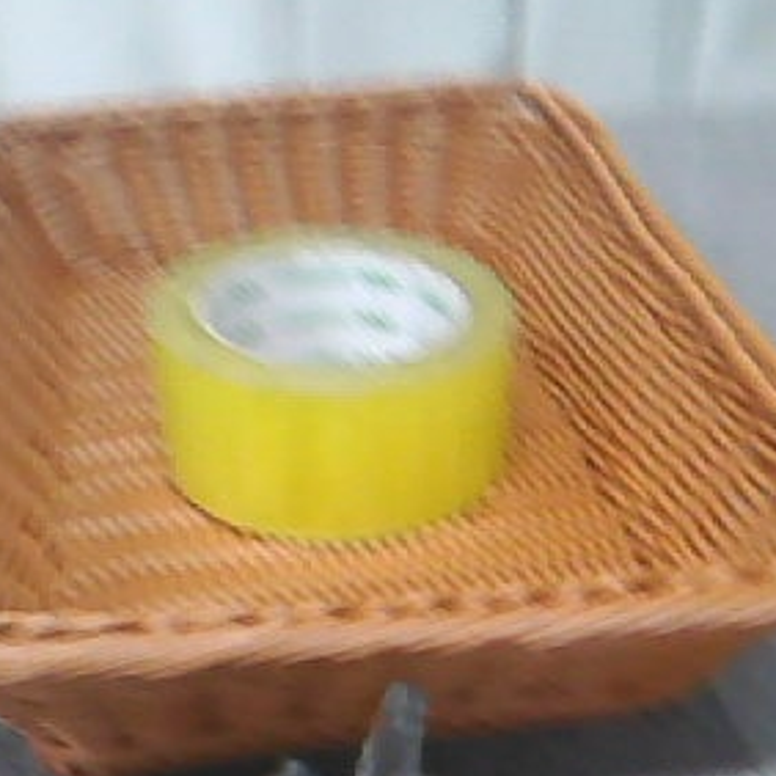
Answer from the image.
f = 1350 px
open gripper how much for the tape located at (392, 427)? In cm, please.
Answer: 10.2
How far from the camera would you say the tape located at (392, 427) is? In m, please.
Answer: 0.373
